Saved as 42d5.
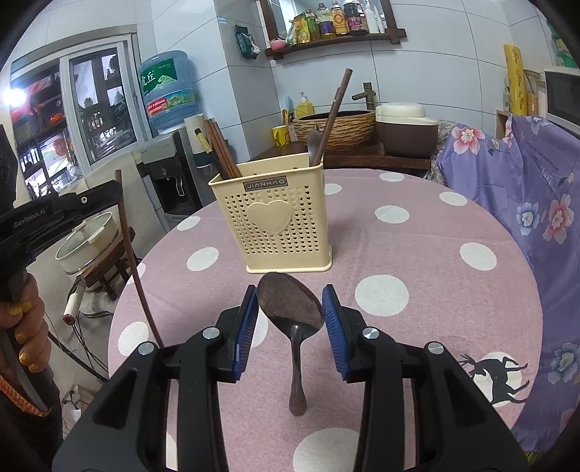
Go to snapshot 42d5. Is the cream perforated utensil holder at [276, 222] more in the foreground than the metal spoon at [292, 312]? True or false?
false
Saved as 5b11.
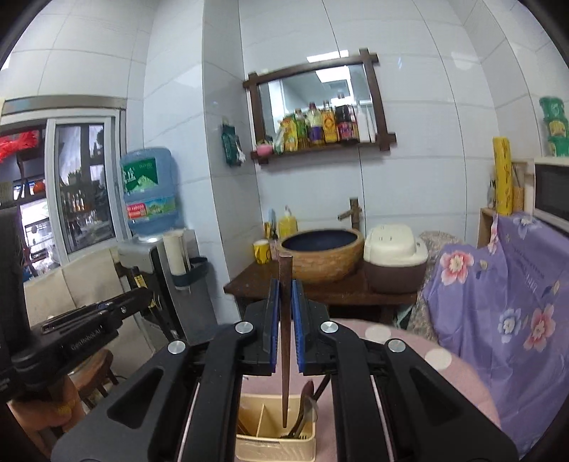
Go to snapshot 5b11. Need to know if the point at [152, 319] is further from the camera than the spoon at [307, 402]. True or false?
true
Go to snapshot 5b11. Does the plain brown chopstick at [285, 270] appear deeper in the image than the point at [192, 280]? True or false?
false
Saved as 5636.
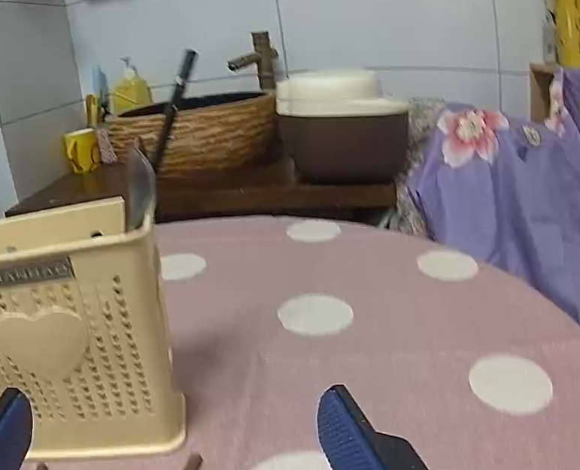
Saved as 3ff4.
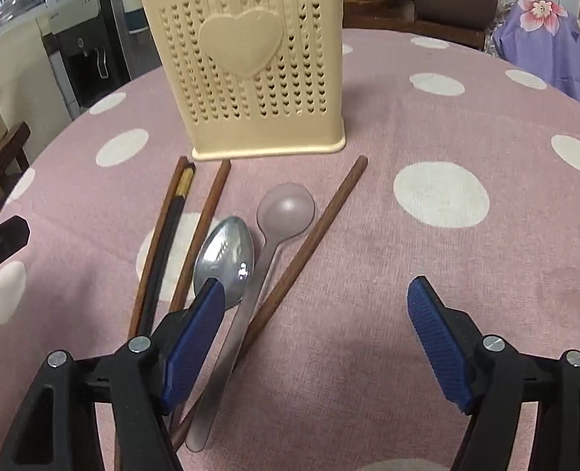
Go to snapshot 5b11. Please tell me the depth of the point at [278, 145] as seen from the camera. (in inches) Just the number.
41.8
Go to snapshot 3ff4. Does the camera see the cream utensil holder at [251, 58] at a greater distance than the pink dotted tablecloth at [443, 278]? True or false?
true
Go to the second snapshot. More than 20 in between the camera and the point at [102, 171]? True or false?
true
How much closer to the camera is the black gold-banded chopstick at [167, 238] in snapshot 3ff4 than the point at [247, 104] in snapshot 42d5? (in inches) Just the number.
29.3
